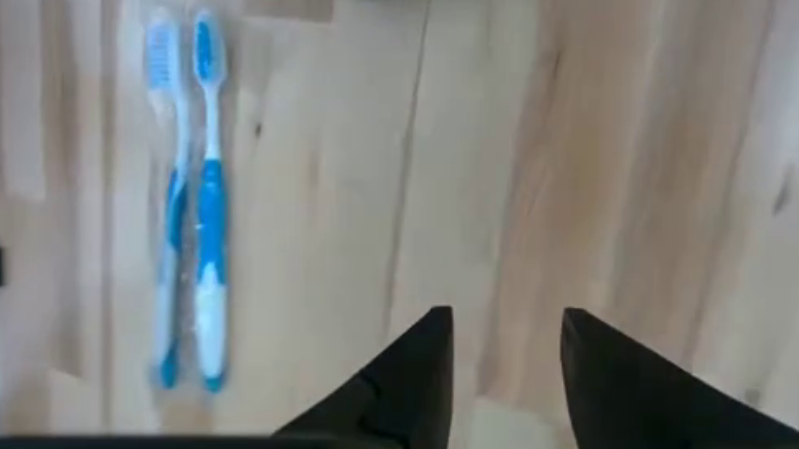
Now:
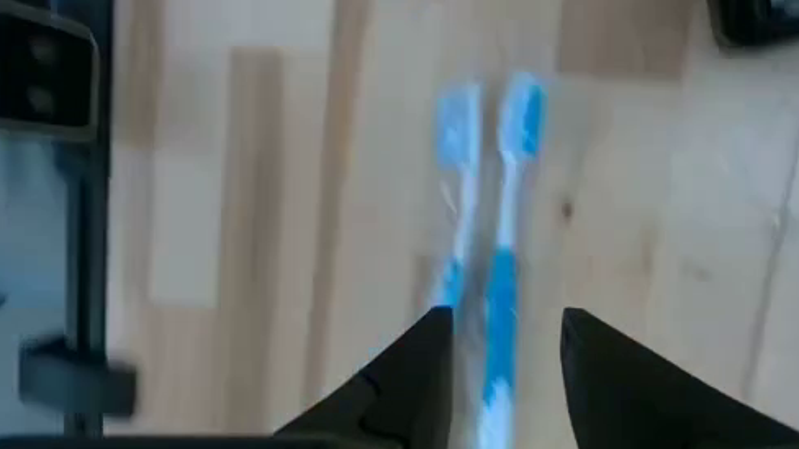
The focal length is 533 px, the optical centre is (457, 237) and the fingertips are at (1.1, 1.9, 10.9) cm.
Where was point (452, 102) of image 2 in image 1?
[158, 37]
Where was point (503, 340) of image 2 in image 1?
[213, 233]
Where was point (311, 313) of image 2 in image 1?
[103, 201]
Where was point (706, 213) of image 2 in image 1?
[354, 133]
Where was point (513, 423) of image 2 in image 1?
[227, 301]
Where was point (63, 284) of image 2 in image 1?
out of view
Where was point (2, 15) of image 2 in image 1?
out of view
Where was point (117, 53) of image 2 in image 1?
out of view
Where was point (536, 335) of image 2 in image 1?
[241, 231]
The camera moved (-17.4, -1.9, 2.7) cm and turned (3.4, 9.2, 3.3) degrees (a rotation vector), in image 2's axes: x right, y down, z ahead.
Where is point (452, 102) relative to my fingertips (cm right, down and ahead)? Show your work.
Match in image 1: (158, 37)
Lens distortion: small
Corrected for the turn = (158, 37) rotated by (-3.4, -9.2, -3.3) degrees = (29, 73)
Disparity in x = 29 - 452 = -423 px
Pixels from centre = 29 - 457 = -428 px
Depth = (focal length · move right - pixels from centre · move ahead) / disparity = (533 · (-17.4) - (-428) · 2.7) / (-423) = (-9274.2 - (-1155.6)) / (-423) = -8118.6 / (-423) = 19.2 cm
Right of the camera = (x - centre x) · depth / focal length = (452 - 457) · 19.2 / 533 = -0.2 cm
Down from the camera = (y - centre y) · depth / focal length = (102 - 237) · 19.2 / 533 = -4.9 cm
Offset = (right, down, depth) - fingertips = (-0.2, -4.9, 19.2) - (1.1, 1.9, 10.9) = (-1.3, -6.8, 8.3) cm
Is that point where the fingertips would close? no
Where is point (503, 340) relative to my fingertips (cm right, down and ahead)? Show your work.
Match in image 1: (213, 233)
Lens distortion: small
Corrected for the turn = (213, 233) rotated by (-3.4, -9.2, -3.3) degrees = (101, 284)
Disparity in x = 101 - 503 = -402 px
Pixels from centre = 101 - 457 = -356 px
Depth = (focal length · move right - pixels from centre · move ahead) / disparity = (533 · (-17.4) - (-356) · 2.7) / (-402) = (-9274.2 - (-961.2)) / (-402) = -8313 / (-402) = 20.7 cm
Right of the camera = (x - centre x) · depth / focal length = (503 - 457) · 20.7 / 533 = 1.8 cm
Down from the camera = (y - centre y) · depth / focal length = (340 - 237) · 20.7 / 533 = 4.0 cm
Offset = (right, down, depth) - fingertips = (1.8, 4.0, 20.7) - (1.1, 1.9, 10.9) = (0.7, 2.1, 9.8) cm
Is that point where the fingertips would close? no
